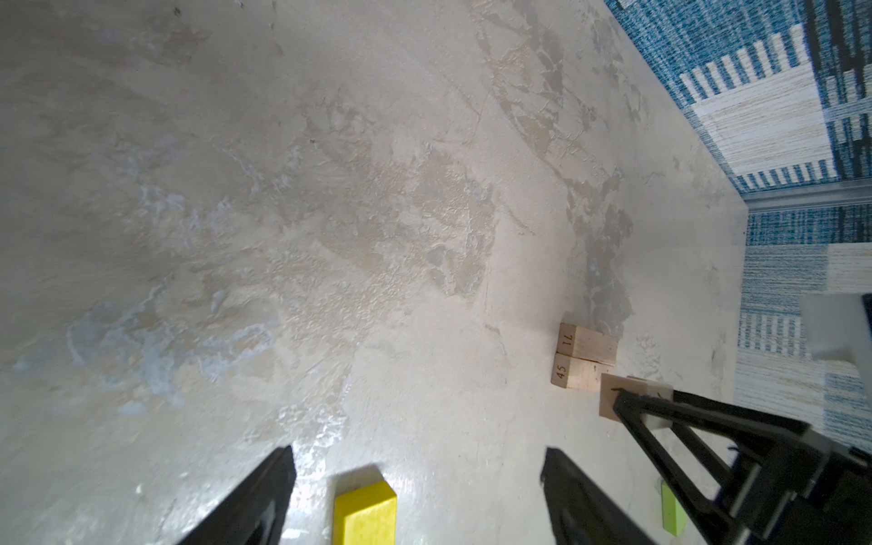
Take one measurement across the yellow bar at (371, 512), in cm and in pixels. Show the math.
Actual size: about 3.3 cm
Endpoints: (333, 512), (396, 512)
Apparent size = 396 - 333 = 63 px
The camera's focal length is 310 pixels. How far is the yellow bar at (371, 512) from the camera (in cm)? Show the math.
Distance from the camera = focal length * actual size / apparent size = 310 * 3.3 / 63 = 16.2 cm
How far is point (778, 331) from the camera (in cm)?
58.1
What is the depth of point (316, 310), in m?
0.155
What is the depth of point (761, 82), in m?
0.400
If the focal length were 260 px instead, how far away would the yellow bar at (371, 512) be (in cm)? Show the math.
Distance from the camera = focal length * actual size / apparent size = 260 * 3.3 / 63 = 13.6 cm
